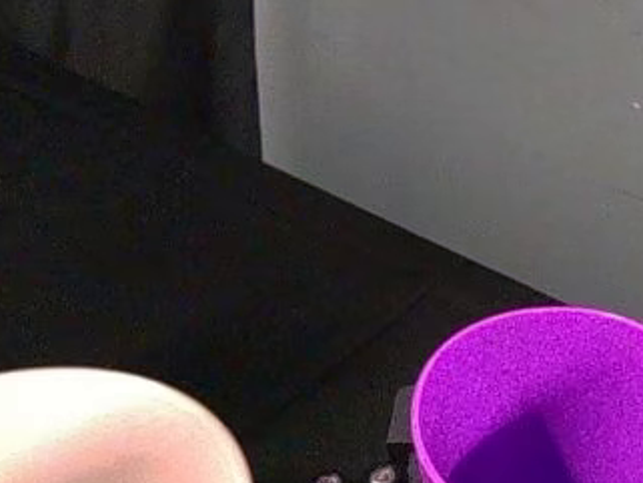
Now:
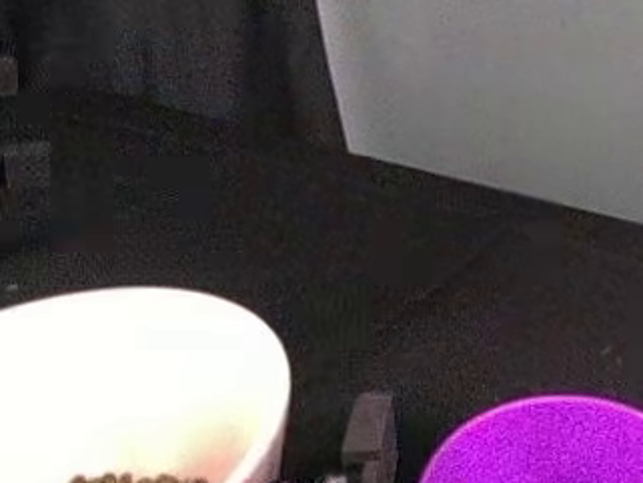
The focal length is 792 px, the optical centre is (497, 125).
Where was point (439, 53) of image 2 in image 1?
[369, 57]
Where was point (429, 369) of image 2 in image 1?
[347, 437]
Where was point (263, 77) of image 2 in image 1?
[184, 49]
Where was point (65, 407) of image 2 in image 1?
[5, 477]
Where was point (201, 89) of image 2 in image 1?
[116, 49]
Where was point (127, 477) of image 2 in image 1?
out of view
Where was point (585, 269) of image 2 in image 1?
hidden
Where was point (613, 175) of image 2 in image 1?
[518, 208]
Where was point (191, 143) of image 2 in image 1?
[111, 130]
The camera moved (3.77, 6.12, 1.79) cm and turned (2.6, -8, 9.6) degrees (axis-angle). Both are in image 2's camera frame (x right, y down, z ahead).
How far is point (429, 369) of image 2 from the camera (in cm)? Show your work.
Same point in image 1: (347, 437)
Lens distortion: small
Corrected for the turn = (347, 437) rotated by (-2.6, 8, -9.6) degrees = (514, 487)
Parallax in y = 487 - 369 = 118 px
Pixels from centre = 487 - 125 = 362 px
Depth = (focal length * move down - pixels from centre * move ahead) / parallax = (792 * 6.12 - 362 * 1.79) / 118 = (4847.04 - 647.98) / 118 = 4199.06 / 118 = 35.6 cm
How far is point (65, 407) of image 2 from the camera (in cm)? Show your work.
Same point in image 1: (5, 477)
Lens distortion: too large to triangulate
Depth ~ 25.9 cm
